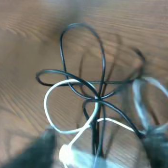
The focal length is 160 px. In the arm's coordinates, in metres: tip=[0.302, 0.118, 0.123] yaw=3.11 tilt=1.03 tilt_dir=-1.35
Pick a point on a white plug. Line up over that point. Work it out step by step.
White plug: at (74, 156)
Spot straight below the gripper: (136, 163)
Gap right in the picture ≈ -0.091 m
Gap up in the picture ≈ 0.011 m
Picture right, in the arm's axes = (cos(yaw), sin(yaw)) = (cos(3.11), sin(3.11)) = (-1.000, 0.032)
Picture up, in the arm's axes = (-sin(yaw), cos(yaw)) = (-0.032, -1.000)
Move = gap right × picture right + gap up × picture up = -0.091 × (-1.000, 0.032) + 0.011 × (-0.032, -1.000) = (0.091, -0.014) m
Target = tip + move = (0.302, 0.118) + (0.091, -0.014) = (0.393, 0.104) m
Length of the move = √(0.091² + (-0.014)²) = 0.092 m
Lined up before moving (within 0.02 m)? 0.092 ≥ 0.02, so no
